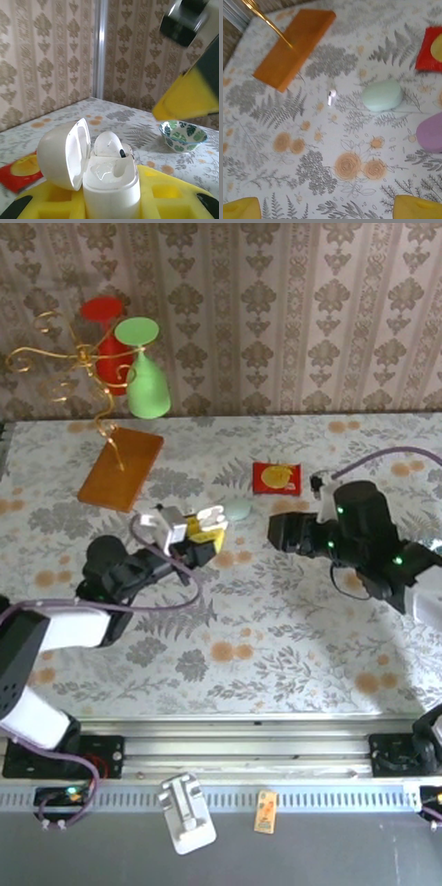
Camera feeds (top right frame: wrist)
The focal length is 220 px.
[INFO] fingers to the green case located at <382, 95> forward along the gripper's axis: 23.0 cm
[INFO] the green case located at <382, 95> lateral side relative to the gripper: Right
